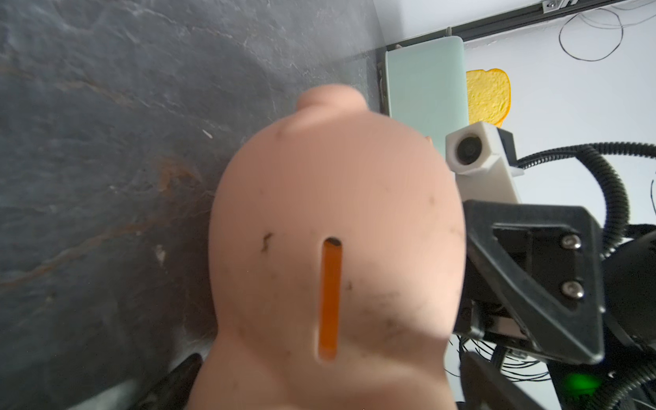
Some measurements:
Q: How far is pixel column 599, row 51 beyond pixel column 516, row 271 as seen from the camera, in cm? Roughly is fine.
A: 49
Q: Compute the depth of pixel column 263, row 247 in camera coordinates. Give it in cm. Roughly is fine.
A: 7
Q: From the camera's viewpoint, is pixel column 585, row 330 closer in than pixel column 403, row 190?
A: no
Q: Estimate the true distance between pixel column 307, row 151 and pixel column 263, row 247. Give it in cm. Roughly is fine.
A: 3
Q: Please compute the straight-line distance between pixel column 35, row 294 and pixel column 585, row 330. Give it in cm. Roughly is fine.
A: 19
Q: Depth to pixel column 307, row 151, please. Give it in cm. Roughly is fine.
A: 8
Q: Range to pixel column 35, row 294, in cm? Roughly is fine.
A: 7
